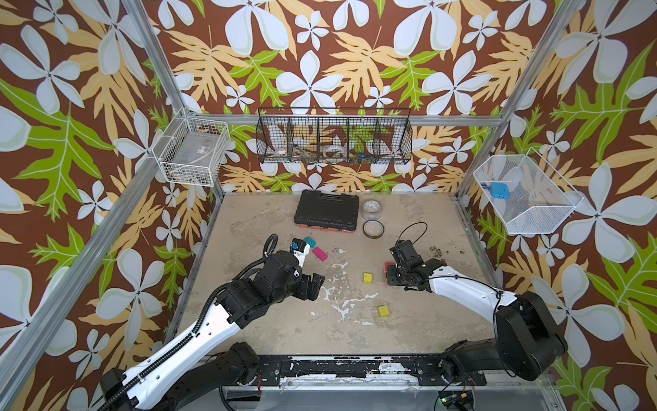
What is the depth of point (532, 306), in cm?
44.7
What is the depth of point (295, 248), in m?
0.63
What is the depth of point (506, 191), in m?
0.88
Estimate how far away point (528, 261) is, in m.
0.84
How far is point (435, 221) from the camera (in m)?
1.14
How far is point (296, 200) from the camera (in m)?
1.20
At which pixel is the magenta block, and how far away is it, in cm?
(321, 255), 101.0 cm
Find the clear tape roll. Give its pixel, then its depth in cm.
(371, 209), 116.5 cm
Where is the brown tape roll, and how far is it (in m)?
(369, 237), 1.070 m
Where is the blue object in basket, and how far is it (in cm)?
(500, 190), 87.2 cm
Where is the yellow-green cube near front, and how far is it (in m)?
(384, 311), 0.850 m
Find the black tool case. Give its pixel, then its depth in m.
(315, 209), 1.110 m
